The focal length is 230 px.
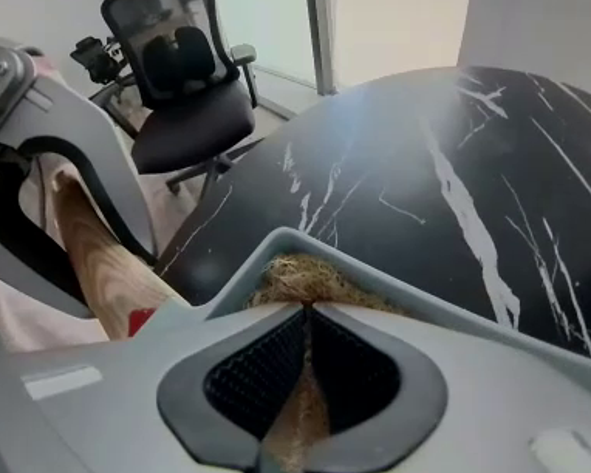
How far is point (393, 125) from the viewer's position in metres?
0.196

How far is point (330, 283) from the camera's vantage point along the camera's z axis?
0.118 meters

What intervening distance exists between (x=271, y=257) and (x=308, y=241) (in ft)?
0.073

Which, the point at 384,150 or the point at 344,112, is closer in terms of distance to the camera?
the point at 384,150

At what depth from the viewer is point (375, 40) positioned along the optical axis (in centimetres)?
88.5

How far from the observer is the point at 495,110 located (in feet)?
0.609

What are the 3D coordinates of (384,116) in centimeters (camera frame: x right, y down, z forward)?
(9.1, -11.9, 20.6)

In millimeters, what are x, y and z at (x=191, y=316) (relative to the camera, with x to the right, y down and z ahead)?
(-46, 36, 101)

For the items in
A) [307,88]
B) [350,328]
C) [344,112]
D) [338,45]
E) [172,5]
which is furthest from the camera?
[307,88]

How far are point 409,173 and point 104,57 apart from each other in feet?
9.249

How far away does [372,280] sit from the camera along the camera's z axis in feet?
0.389

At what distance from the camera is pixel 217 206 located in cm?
18.1

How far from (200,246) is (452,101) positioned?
0.294 m

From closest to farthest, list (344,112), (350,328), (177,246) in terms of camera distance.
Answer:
(350,328), (177,246), (344,112)

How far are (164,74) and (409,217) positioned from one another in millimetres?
1192

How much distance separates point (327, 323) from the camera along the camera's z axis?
0.313ft

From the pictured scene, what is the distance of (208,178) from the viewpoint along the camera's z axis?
105.5 centimetres

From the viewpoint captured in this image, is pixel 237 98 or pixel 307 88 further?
pixel 307 88

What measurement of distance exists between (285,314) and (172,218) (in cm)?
131.0

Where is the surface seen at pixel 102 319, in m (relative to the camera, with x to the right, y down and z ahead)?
(-0.093, 0.044, 0.098)

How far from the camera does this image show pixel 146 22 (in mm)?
652

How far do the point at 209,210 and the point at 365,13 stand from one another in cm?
130.3

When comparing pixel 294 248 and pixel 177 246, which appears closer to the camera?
pixel 294 248
